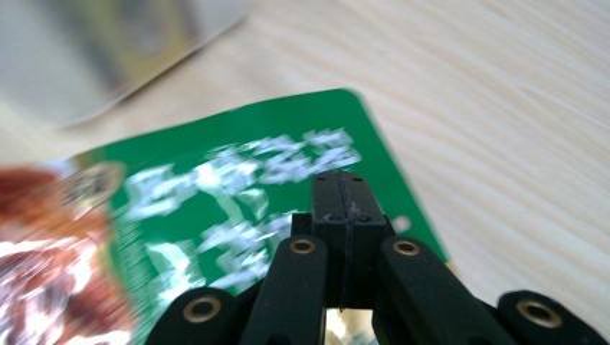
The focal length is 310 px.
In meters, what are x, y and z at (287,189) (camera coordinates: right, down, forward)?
(-0.008, 0.007, 0.136)

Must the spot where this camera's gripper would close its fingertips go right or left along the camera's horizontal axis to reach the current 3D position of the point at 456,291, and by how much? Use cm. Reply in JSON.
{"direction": "right", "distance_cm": 1.8}

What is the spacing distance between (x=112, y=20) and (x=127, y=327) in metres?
0.135

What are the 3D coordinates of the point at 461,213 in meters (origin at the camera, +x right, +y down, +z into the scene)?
(0.075, 0.020, 0.150)

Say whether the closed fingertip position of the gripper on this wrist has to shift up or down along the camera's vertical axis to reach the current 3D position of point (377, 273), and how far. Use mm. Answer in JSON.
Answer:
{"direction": "down", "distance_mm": 17}

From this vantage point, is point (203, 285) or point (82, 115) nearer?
point (203, 285)

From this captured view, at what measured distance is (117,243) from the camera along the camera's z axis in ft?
0.403

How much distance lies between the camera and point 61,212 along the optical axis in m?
0.128

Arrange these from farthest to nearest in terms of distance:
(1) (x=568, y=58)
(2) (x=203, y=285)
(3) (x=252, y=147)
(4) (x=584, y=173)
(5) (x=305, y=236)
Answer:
(1) (x=568, y=58)
(4) (x=584, y=173)
(3) (x=252, y=147)
(2) (x=203, y=285)
(5) (x=305, y=236)

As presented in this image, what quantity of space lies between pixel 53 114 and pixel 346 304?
16.4cm

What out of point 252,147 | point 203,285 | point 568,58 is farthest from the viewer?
point 568,58

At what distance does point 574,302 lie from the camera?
136 millimetres

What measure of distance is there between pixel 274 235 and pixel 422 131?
99 mm

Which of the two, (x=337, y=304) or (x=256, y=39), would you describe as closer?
(x=337, y=304)

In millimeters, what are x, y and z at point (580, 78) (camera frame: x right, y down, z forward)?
(178, -61, 200)

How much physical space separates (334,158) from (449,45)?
12.3 cm

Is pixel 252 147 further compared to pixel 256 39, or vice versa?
pixel 256 39

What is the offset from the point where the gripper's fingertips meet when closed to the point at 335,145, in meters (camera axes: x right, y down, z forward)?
(0.006, -0.019, 0.037)

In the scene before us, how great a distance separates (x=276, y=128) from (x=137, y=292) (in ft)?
0.292

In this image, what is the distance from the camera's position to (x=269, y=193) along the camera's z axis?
0.134m

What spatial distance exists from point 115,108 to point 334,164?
11.4cm

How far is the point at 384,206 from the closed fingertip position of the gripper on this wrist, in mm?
38

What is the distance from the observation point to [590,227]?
0.501 ft

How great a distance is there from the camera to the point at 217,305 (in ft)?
0.184

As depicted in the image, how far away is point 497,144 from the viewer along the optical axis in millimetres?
169

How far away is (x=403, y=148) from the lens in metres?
0.162

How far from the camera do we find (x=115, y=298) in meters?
0.114
